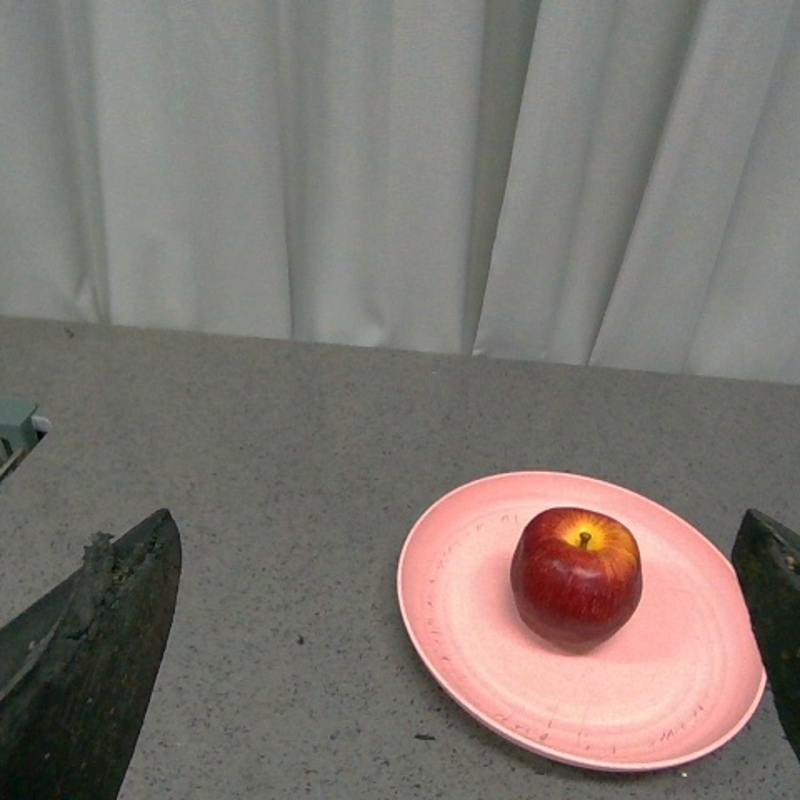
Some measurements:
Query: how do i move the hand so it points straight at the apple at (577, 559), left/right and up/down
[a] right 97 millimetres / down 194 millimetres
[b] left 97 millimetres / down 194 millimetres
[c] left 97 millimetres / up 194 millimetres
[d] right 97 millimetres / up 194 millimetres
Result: a
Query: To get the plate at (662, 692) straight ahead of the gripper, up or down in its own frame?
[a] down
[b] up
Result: a
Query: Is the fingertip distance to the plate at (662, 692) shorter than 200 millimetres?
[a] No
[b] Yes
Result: a
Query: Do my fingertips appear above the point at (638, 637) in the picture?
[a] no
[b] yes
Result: b
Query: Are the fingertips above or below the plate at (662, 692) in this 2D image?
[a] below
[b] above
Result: b
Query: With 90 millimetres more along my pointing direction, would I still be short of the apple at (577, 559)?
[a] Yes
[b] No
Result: a
